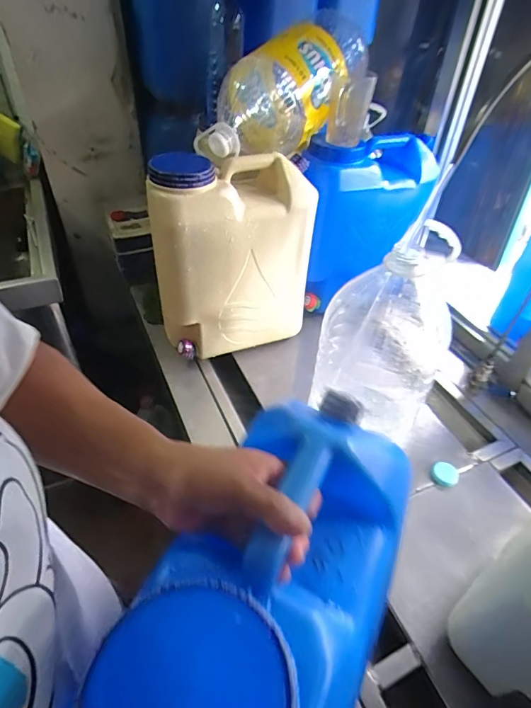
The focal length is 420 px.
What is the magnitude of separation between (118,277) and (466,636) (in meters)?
1.09

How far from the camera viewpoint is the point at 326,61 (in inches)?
30.03

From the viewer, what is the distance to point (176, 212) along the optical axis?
2.388 feet

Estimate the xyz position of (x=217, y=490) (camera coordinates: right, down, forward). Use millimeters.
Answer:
(-33, 94, 293)

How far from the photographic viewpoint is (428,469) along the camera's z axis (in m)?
0.80

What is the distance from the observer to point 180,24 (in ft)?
2.84

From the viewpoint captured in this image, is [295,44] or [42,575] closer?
[42,575]

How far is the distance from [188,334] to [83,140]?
59.0 centimetres

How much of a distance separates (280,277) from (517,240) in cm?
115.0

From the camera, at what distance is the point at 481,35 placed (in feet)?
3.68

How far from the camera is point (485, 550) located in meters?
0.68

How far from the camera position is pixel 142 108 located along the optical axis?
103.4 cm

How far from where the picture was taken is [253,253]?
82.5cm

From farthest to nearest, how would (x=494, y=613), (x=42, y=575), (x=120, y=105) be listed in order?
(x=120, y=105) > (x=494, y=613) > (x=42, y=575)

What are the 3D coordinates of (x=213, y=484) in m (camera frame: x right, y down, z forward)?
(-0.036, 0.090, 0.294)

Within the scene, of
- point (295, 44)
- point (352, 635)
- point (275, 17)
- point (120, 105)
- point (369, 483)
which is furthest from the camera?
point (120, 105)

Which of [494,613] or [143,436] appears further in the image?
[494,613]

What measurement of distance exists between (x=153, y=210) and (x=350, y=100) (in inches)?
16.14

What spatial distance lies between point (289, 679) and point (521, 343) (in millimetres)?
890

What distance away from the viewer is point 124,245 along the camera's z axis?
44.11 inches

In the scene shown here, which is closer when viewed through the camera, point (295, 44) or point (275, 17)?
point (295, 44)

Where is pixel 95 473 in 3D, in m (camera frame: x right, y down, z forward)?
(-0.134, 0.094, 0.336)

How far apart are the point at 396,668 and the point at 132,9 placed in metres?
1.27
